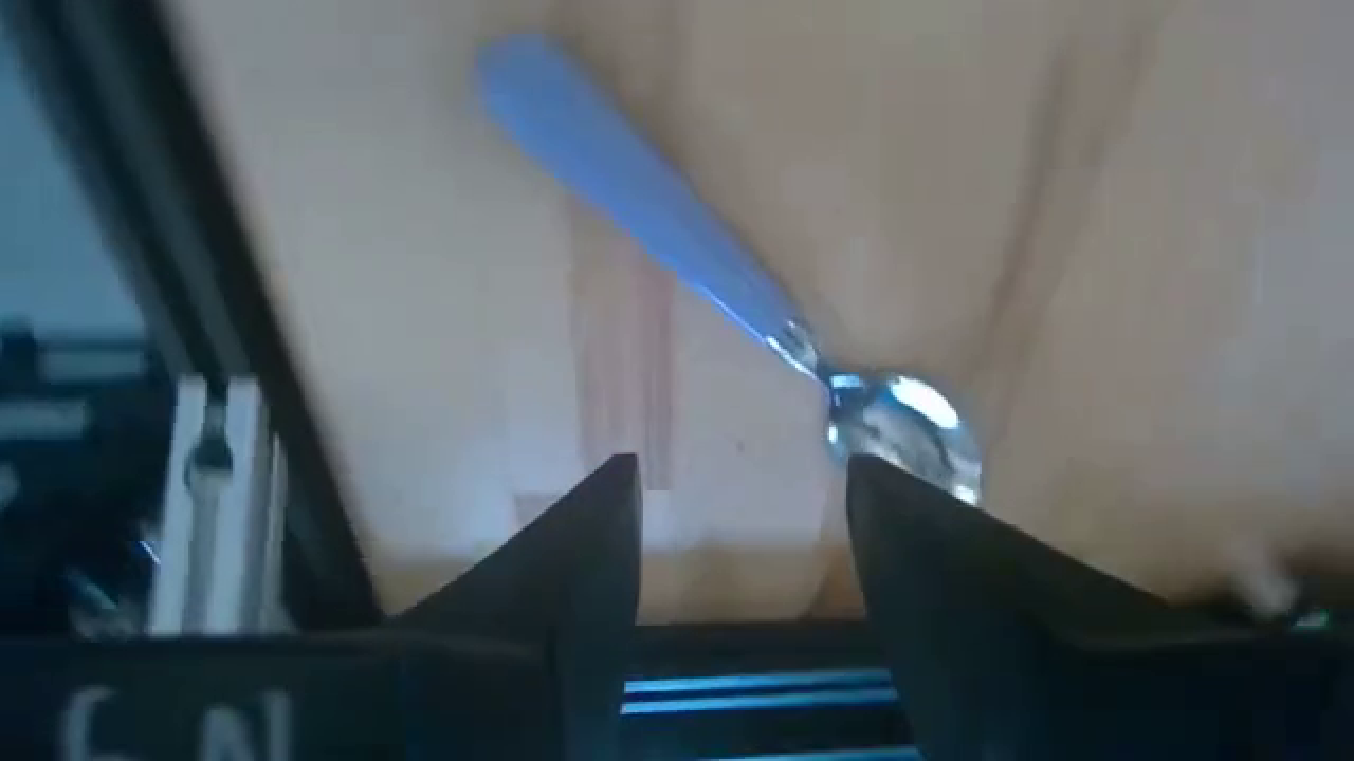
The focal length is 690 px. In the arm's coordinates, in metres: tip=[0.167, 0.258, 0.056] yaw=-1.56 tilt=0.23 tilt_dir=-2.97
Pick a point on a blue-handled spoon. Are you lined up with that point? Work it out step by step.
Blue-handled spoon: at (699, 267)
Spot straight below the gripper: (713, 308)
Gap right in the image ≈ -0.004 m
Gap up in the image ≈ 0.011 m
Image right, in the arm's axes = (cos(yaw), sin(yaw)) = (cos(-1.56), sin(-1.56)) = (0.011, -1.000)
Image up, in the arm's axes = (-sin(yaw), cos(yaw)) = (1.000, 0.011)
Move = gap right · image right + gap up · image up = -0.004 · (0.011, -1.000) + 0.011 · (1.000, 0.011) = (0.011, 0.004) m
Target = tip + move = (0.167, 0.258) + (0.011, 0.004) = (0.178, 0.262) m
Length of the move = √(0.011² + 0.004²) = 0.012 m
Lined up (within 0.02 m)? 0.012 < 0.02, so yes
